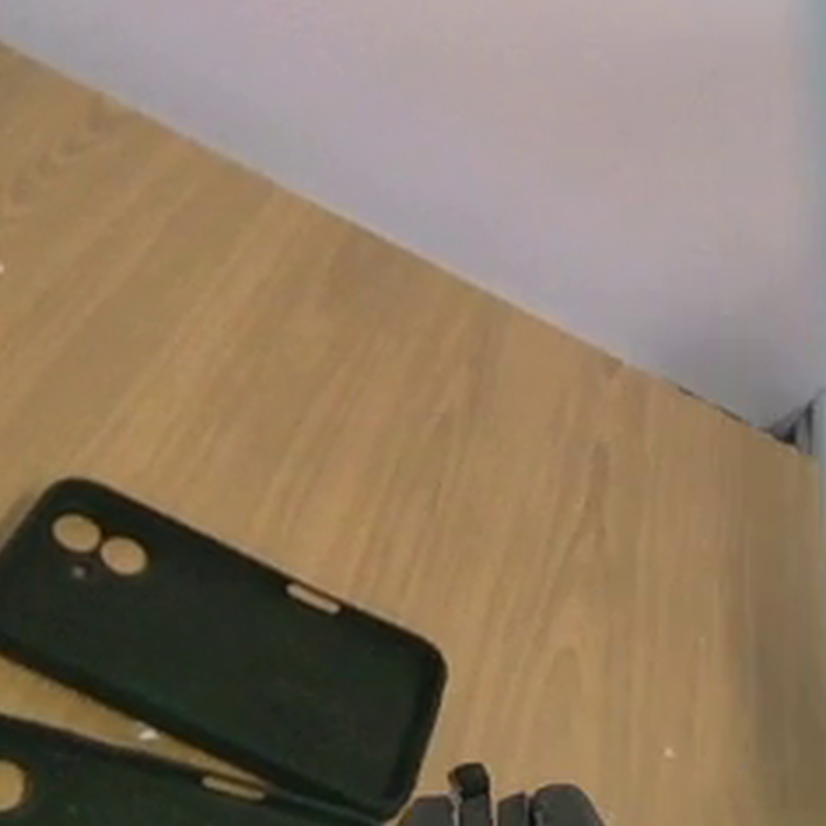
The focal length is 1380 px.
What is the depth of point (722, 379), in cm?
77.7
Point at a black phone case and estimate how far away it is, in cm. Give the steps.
Pixel: (204, 642)
Edge pixels: (3, 546), (426, 748)
Apparent span = √((426 − 3)² + (748 − 546)²) = 469 px
True span ≈ 15.3 cm
Distance from the camera = focal length × true span / apparent span = 1380 × 15.3 / 469 = 45.0 cm
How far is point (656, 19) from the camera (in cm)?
67.6
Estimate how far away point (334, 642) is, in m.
0.472
